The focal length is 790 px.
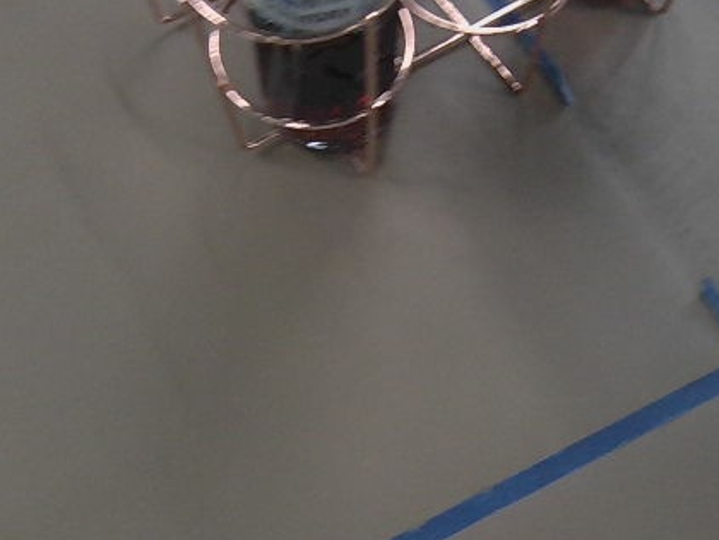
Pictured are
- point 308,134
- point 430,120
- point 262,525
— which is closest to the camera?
point 262,525

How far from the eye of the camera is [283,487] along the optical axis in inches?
13.06

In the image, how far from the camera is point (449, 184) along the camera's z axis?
377 mm

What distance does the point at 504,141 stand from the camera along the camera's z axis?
383 mm

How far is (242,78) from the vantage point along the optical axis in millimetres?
398

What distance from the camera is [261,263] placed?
36.6cm

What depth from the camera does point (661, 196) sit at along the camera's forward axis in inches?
14.60

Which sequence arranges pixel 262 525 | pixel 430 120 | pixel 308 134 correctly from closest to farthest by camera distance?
pixel 262 525
pixel 308 134
pixel 430 120

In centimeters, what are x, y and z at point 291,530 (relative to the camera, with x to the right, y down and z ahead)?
(-2.8, 10.7, 32.6)

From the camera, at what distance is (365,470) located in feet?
1.092

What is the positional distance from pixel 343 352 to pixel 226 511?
0.083 metres

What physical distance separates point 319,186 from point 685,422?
19.3 cm

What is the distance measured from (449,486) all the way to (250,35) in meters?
0.196

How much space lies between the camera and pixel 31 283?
366 millimetres

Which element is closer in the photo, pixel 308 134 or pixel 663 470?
pixel 663 470

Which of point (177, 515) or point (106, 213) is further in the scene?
point (106, 213)

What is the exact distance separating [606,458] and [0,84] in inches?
13.45

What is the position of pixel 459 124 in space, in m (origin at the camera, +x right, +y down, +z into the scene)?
(0.049, -0.071, 0.388)

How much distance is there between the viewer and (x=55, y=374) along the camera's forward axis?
1.152ft

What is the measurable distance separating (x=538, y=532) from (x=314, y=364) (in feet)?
0.381

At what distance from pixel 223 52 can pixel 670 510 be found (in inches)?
11.71

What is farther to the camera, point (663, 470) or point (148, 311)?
point (148, 311)

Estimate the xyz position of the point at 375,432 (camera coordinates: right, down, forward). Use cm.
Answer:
(0.7, 6.9, 33.8)
